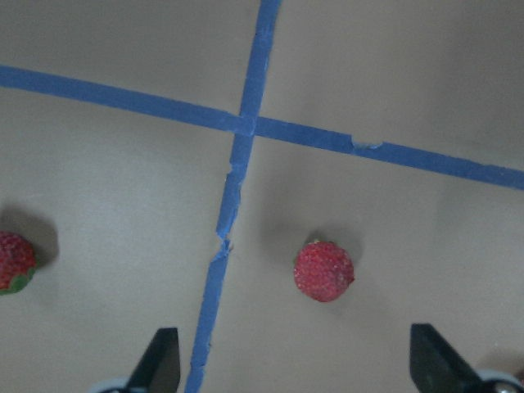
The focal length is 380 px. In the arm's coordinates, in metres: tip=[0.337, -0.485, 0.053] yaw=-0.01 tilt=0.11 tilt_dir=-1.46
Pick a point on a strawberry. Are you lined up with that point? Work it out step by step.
Strawberry: pixel (324, 274)
Going straight down, the gripper lands at: (284, 279)
Gap right in the image ≈ 0.018 m
Gap up in the image ≈ 0.016 m
Image right, in the arm's axes = (cos(yaw), sin(yaw)) = (cos(-0.01), sin(-0.01)) = (1.000, -0.010)
Image up, in the arm's axes = (-sin(yaw), cos(yaw)) = (0.010, 1.000)
Move = gap right × image right + gap up × image up = 0.018 × (1.000, -0.010) + 0.016 × (0.010, 1.000) = (0.018, 0.016) m
New position = tip + move = (0.337, -0.485) + (0.018, 0.016) = (0.355, -0.469) m
Distance to move = √(0.018² + 0.016²) = 0.024 m
Lined up (within 0.02 m)? 0.024 ≥ 0.02, so no
